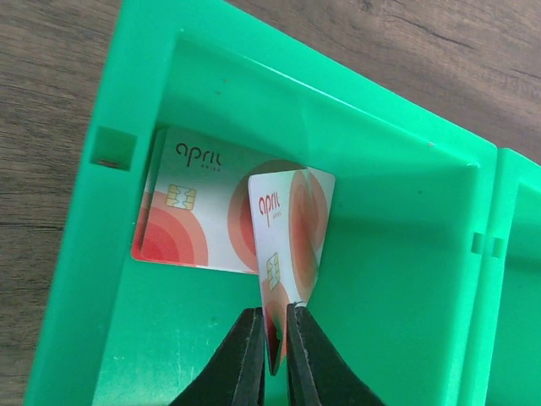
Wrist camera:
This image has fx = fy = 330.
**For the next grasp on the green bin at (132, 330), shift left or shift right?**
Left

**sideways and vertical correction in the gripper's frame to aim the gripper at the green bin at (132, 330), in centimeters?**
5.8 cm to the left, then 3.0 cm down

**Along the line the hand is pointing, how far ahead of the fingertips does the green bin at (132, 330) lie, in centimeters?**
~2.8 cm

